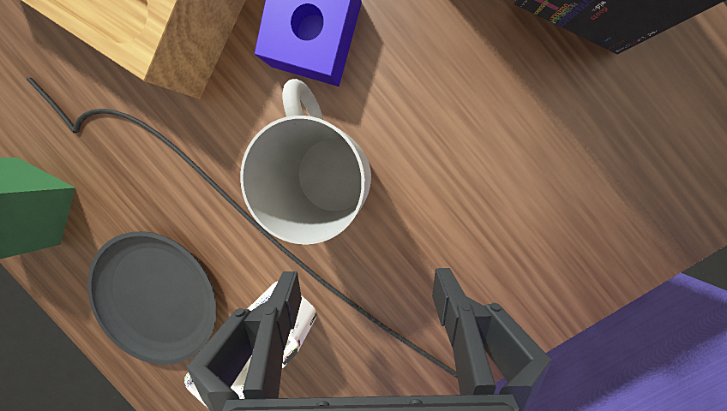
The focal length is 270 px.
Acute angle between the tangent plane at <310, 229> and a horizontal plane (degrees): 88 degrees
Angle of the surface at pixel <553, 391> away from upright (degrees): 0 degrees
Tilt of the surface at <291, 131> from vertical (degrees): 2 degrees
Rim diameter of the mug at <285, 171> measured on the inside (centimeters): 7.0 centimetres
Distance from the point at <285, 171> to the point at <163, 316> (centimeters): 21.0 centimetres
